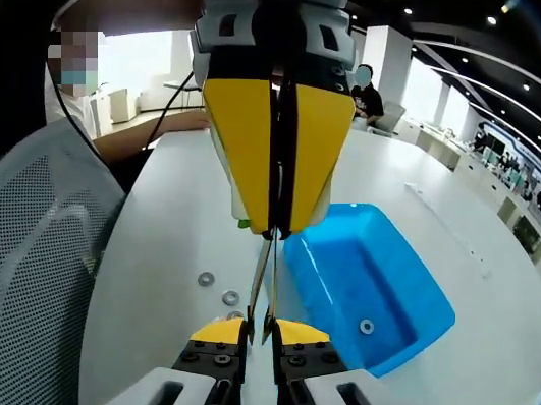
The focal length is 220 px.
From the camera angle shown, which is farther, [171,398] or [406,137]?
[406,137]

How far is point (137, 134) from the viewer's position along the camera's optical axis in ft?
1.516

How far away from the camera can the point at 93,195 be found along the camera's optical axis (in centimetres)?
21.4

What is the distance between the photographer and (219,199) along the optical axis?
0.292 metres

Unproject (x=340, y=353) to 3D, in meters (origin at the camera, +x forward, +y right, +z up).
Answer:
(0.112, 0.048, -0.099)

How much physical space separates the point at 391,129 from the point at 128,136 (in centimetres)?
226.1

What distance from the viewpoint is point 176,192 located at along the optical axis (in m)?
0.295

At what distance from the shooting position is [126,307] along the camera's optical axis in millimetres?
142

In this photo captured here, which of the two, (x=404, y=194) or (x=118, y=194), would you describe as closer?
(x=118, y=194)

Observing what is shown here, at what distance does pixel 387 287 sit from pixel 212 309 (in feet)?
0.589

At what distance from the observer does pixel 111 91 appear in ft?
8.871

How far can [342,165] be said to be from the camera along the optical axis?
46.7 centimetres

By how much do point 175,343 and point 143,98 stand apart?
461.1cm

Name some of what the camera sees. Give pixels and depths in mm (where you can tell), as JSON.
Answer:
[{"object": "mesh chair", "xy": [26, 280]}, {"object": "container", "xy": [382, 270], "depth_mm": 209}, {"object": "thin metal tweezers", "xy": [261, 272]}]

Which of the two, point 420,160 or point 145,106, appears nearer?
point 420,160

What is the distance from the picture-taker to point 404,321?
6.37 inches

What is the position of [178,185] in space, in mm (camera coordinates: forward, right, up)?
(310, -140, 28)

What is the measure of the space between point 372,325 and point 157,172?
1.246 feet
